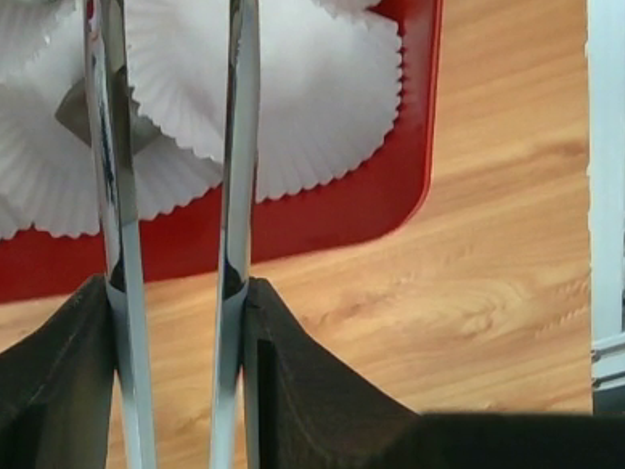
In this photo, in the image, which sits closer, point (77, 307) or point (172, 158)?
point (77, 307)

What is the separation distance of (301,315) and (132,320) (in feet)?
0.60

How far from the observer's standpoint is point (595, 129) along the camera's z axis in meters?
0.29

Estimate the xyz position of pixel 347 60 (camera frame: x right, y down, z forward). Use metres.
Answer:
(0.010, -0.053, 0.211)

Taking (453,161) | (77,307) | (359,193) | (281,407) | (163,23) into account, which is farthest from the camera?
(453,161)

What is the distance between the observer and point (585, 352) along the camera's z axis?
369 mm

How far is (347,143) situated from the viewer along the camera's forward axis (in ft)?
0.72

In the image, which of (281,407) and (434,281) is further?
(434,281)

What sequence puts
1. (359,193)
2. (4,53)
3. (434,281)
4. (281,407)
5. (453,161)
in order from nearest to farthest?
(281,407), (4,53), (359,193), (453,161), (434,281)

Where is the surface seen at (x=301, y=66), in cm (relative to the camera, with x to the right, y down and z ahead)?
(-0.4, -5.3, 21.7)

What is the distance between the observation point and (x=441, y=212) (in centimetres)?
28.0

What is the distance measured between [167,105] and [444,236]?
140mm

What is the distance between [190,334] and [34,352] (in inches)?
8.35

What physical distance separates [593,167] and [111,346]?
246mm

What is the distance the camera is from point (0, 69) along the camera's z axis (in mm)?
169

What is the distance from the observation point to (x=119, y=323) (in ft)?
0.41

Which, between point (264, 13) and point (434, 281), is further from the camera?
point (434, 281)

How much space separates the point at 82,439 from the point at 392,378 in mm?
276

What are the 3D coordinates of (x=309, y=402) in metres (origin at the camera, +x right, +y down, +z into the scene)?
(-0.001, 0.019, 0.081)

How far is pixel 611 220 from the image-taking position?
1.100 ft

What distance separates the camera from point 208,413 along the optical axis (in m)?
0.35

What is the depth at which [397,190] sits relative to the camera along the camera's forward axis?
0.20 meters

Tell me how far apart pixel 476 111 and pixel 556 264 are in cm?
9.9
